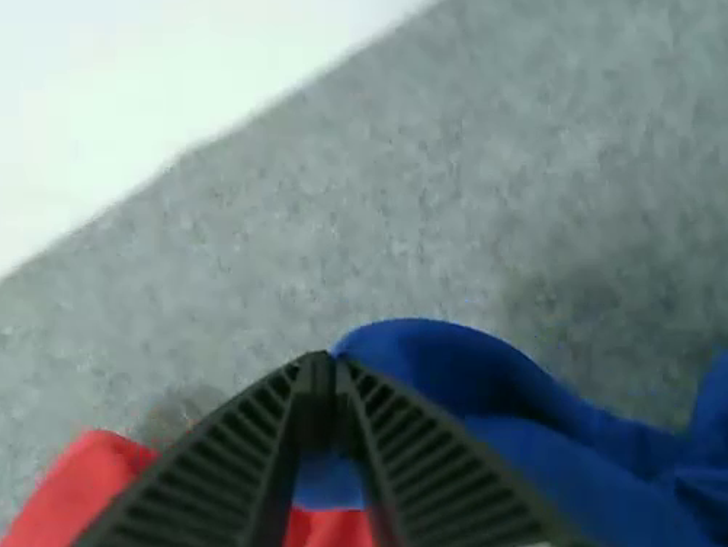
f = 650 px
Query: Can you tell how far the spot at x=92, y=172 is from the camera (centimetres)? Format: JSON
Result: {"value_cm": 44.7}
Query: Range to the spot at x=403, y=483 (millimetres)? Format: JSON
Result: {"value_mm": 95}
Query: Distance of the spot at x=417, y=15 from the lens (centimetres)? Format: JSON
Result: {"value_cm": 41.8}
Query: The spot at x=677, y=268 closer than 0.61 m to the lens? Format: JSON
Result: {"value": true}
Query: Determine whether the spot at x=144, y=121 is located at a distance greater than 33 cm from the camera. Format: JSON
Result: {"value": true}
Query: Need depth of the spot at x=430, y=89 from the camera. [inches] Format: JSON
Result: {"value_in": 15.2}
